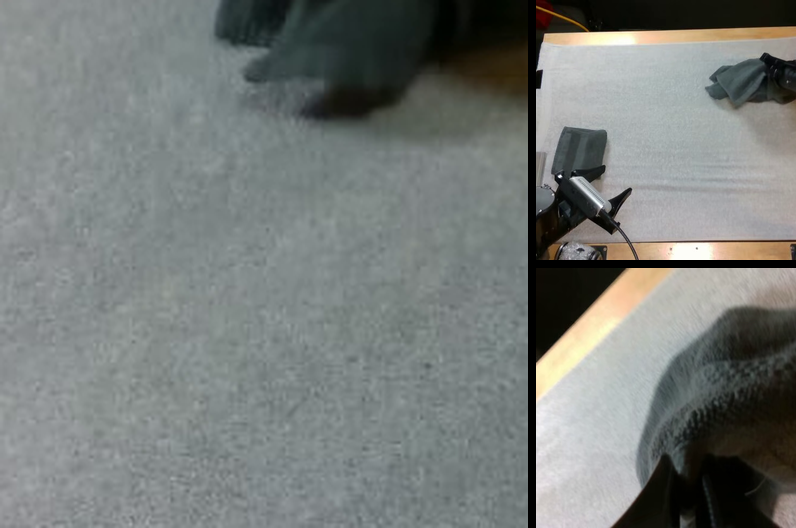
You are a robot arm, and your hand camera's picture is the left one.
Input: Along the camera's optical axis, how much farther is the spot at pixel (13, 99) than the spot at pixel (90, 341)?
(a) 0.5 inches
(b) 3.5 inches
(c) 1.8 inches
(d) 1.0 inches
Output: b
Input: I want to know how far the spot at pixel (238, 176) is from the spot at pixel (455, 85).
(a) 3.8 inches
(b) 7.5 inches
Output: a
Input: depth from camera for the spot at pixel (238, 176)
(a) 12.2 inches
(b) 6.8 inches
(c) 22.0 inches
(d) 3.8 inches
Output: c
Input: The spot at pixel (455, 85) and the spot at pixel (72, 360): which one is nearer to the camera?
(a) the spot at pixel (72, 360)
(b) the spot at pixel (455, 85)
Output: a
